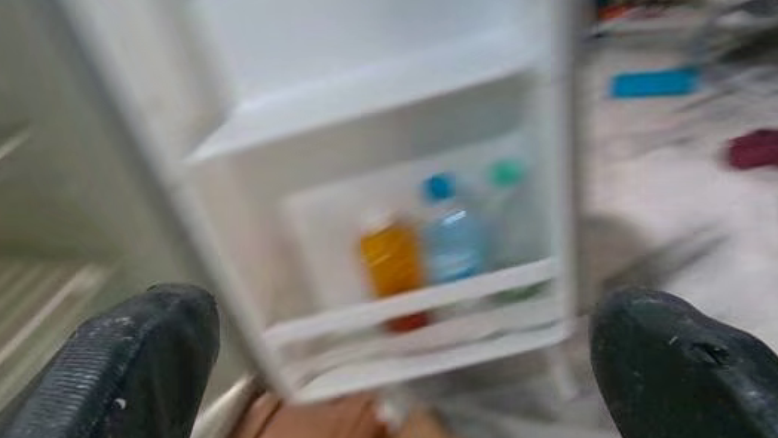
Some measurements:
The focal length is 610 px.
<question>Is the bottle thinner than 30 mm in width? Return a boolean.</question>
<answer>False</answer>
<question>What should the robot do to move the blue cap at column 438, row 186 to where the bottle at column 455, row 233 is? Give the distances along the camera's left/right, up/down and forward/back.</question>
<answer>Right 19 mm; down 45 mm; forward 23 mm.</answer>
